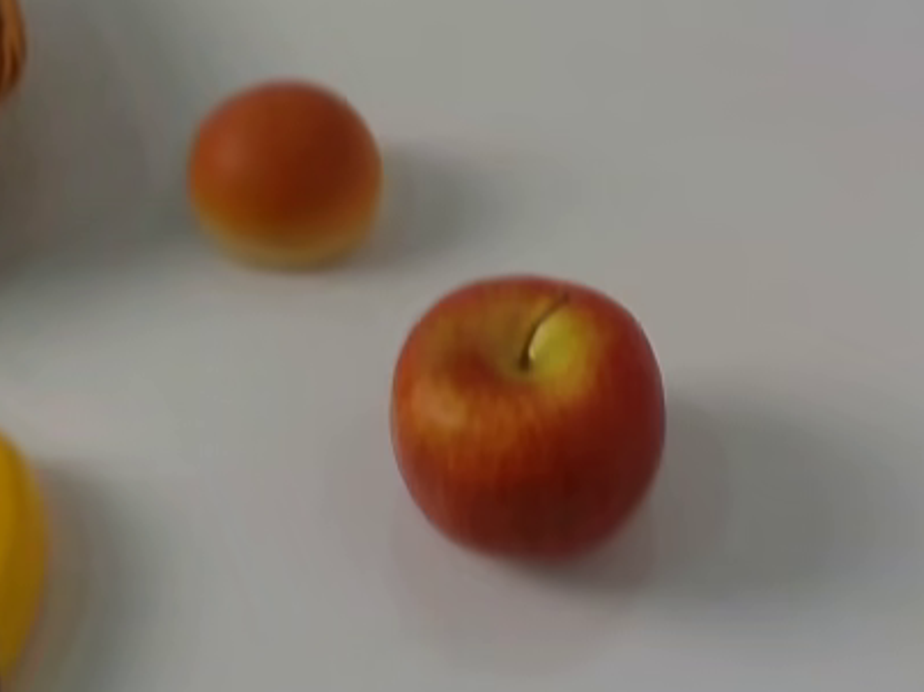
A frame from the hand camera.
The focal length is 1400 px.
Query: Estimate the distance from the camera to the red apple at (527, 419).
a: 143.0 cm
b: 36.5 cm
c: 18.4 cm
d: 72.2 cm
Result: b
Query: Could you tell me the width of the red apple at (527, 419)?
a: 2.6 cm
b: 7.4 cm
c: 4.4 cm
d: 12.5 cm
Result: b
